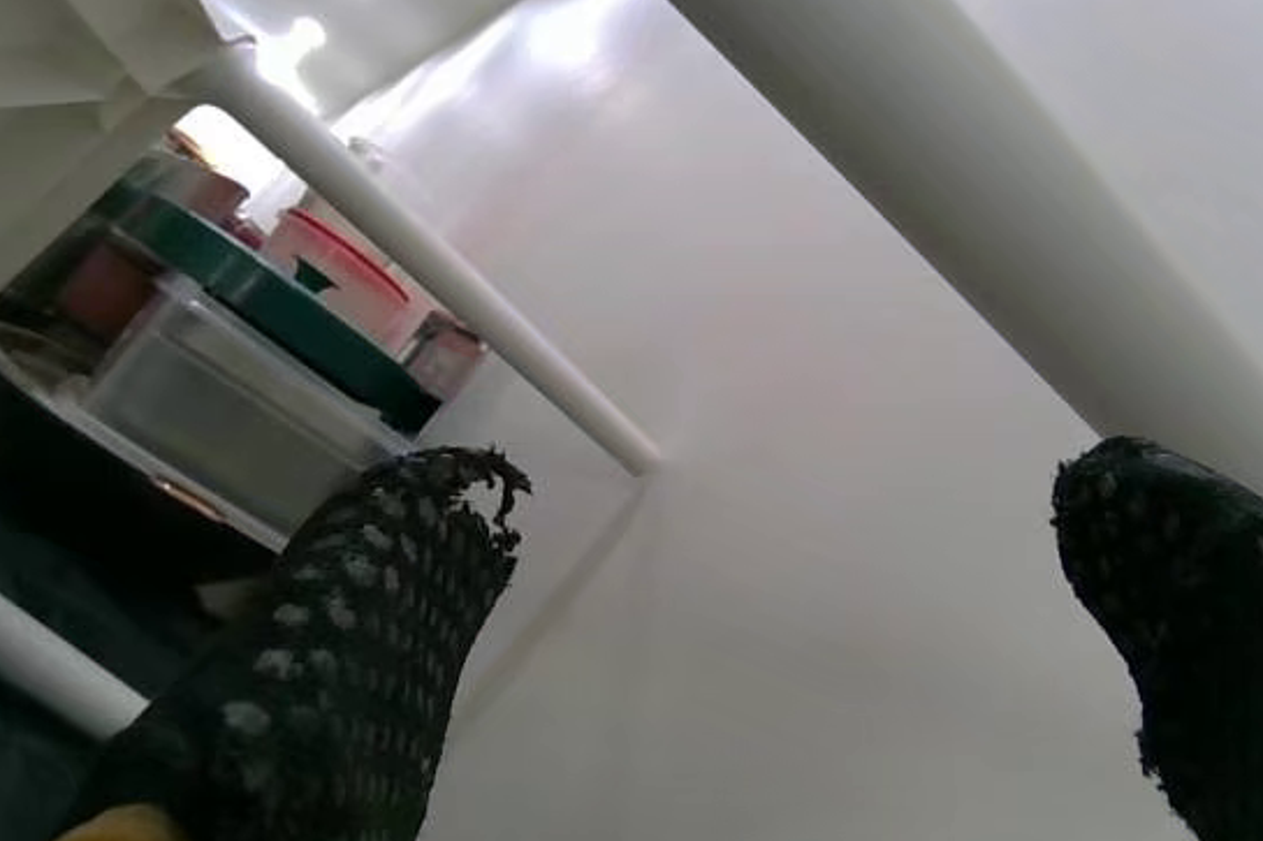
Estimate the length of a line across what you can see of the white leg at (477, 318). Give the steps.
Physical size ≈ 35.8 cm
Endpoints: (214, 65), (638, 473)
Size in the image = sqrt((638 - 214)^2 + (473 - 65)^2) = 588 px
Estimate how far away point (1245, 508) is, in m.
0.078
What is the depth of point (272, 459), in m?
0.892
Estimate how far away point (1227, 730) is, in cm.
7.4
